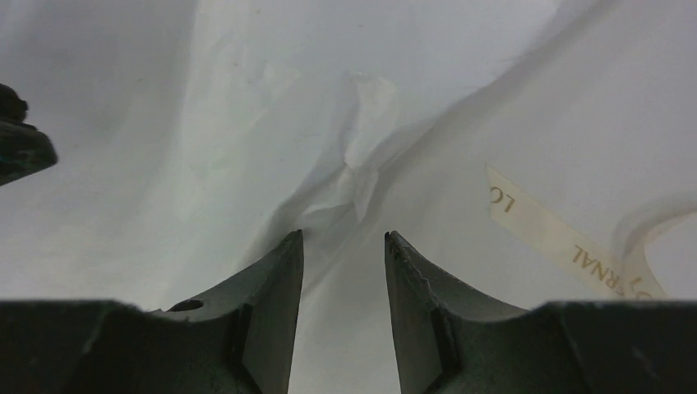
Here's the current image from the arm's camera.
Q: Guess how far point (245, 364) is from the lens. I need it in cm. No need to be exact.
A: ~6 cm.
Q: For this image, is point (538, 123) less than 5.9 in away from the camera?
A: No.
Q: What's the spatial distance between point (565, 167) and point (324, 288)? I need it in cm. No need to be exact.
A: ~16 cm.
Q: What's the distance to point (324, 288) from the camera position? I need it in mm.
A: ~194 mm.
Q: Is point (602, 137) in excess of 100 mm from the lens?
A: Yes.
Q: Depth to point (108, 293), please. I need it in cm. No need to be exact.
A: ~18 cm.
